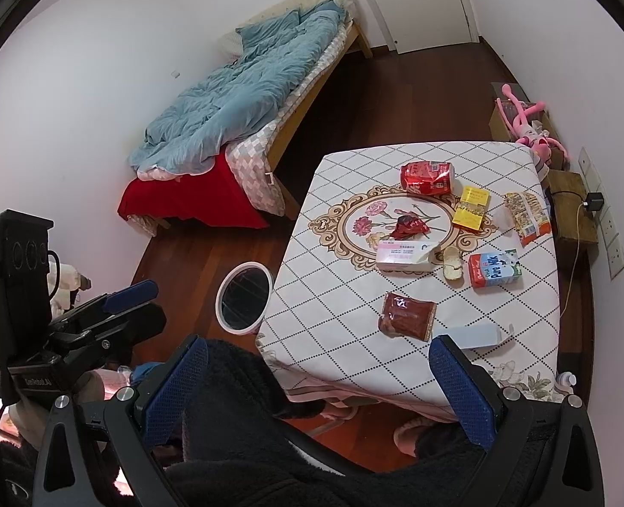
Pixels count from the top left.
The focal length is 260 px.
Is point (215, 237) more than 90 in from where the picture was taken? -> No
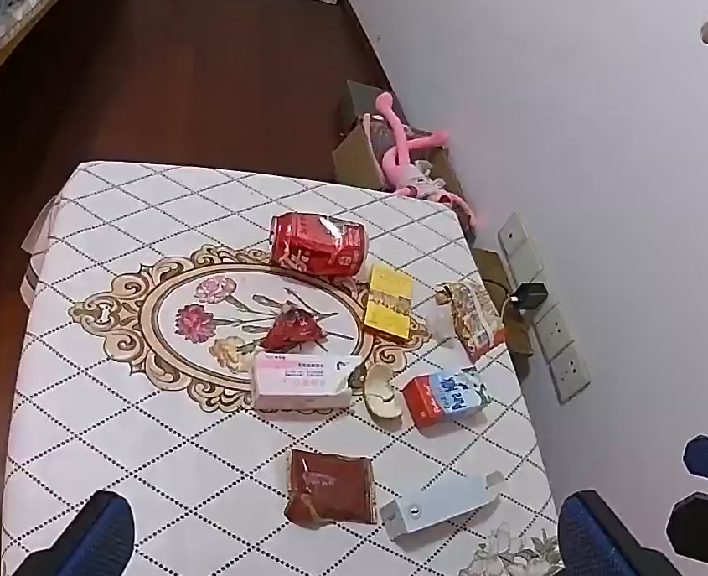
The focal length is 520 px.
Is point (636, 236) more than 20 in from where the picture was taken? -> Yes
